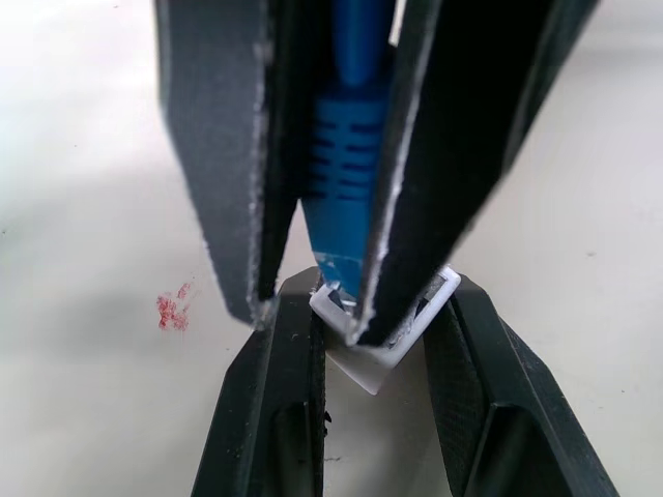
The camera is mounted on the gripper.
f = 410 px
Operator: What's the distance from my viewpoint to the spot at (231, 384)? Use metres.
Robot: 0.064 m
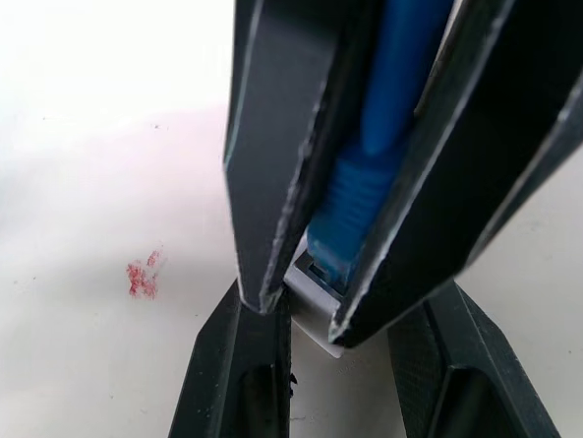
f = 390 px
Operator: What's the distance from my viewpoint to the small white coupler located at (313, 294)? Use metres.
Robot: 0.077 m
